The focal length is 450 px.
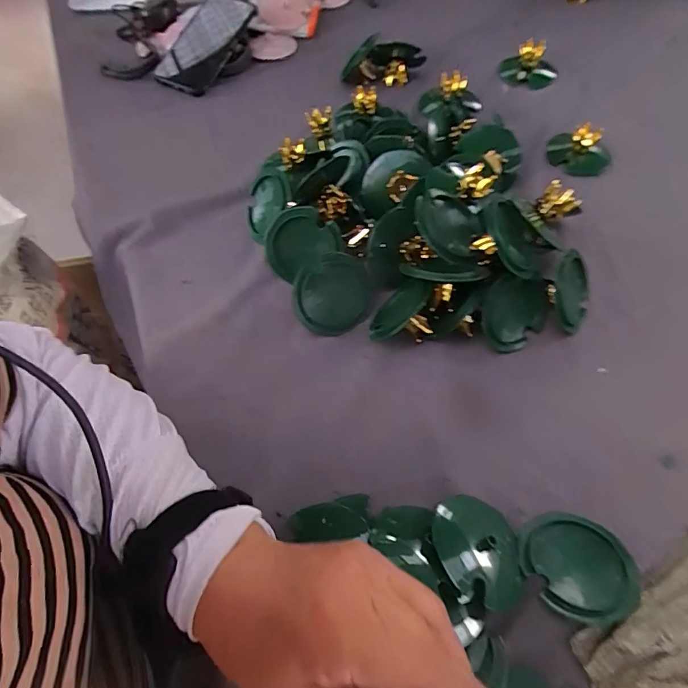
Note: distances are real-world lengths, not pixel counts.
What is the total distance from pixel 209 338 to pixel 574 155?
1.597 feet

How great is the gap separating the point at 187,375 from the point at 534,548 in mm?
320

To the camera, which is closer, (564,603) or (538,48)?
(564,603)

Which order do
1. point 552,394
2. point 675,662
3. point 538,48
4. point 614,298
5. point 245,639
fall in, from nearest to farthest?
point 245,639 → point 675,662 → point 552,394 → point 614,298 → point 538,48

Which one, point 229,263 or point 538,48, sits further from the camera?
point 538,48

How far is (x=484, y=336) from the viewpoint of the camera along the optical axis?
0.414 m

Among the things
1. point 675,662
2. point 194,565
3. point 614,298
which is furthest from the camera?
point 614,298

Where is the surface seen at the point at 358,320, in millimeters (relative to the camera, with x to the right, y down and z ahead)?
(14, -22, 434)

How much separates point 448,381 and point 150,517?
26.4cm

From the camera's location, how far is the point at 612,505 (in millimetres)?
355

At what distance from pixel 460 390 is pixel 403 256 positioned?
0.132 metres

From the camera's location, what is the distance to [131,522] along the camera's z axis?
0.241m

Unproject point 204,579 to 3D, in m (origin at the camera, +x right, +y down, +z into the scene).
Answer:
(-0.066, 0.112, 0.216)

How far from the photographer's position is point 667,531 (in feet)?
1.115

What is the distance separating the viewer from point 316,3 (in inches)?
30.65

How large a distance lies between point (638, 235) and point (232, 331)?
476mm

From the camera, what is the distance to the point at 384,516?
1.140 feet

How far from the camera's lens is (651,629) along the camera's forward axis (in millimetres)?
287

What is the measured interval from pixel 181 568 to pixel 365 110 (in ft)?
1.853

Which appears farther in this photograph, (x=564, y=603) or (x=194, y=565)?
(x=564, y=603)

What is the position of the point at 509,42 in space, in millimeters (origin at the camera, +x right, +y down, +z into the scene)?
(258, -471, 707)

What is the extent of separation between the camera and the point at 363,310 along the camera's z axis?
1.422 ft

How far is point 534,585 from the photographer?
31.1 centimetres
